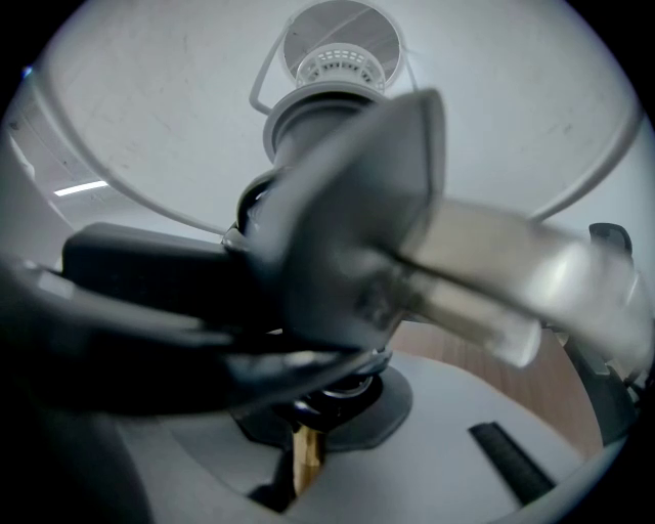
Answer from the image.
Question: what's the real distance pixel x=408, y=345 to pixel x=403, y=332
[A] 83 millimeters
[B] 41 millimeters
[C] 169 millimeters
[D] 344 millimeters
Answer: A

Question: whats closer to the camera pixel x=408, y=345 or pixel x=403, y=332
[A] pixel x=403, y=332
[B] pixel x=408, y=345
Answer: B

Question: I'm trying to tell which is farther from the camera, pixel x=445, y=356 or pixel x=401, y=341.
[A] pixel x=401, y=341
[B] pixel x=445, y=356
Answer: A

Question: Pixel x=432, y=330 farther than pixel x=452, y=357 by?
[A] 160 millimeters
[B] 344 millimeters
[C] 35 millimeters
[D] 75 millimeters
Answer: A

